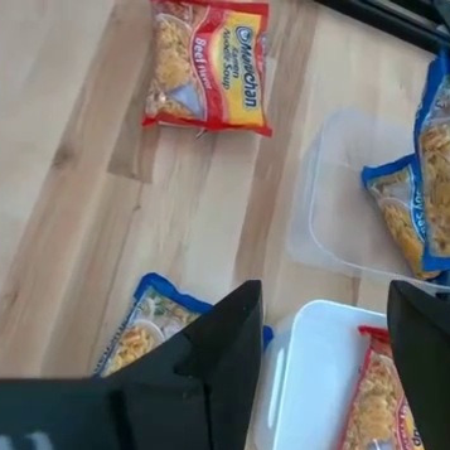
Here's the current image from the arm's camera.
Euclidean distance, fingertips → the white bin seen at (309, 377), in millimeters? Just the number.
294

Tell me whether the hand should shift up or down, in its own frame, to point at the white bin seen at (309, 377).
down

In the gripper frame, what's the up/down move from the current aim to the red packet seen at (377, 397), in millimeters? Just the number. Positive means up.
-206

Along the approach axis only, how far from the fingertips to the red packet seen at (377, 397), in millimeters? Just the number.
187

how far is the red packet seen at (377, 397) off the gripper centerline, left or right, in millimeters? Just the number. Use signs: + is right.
68

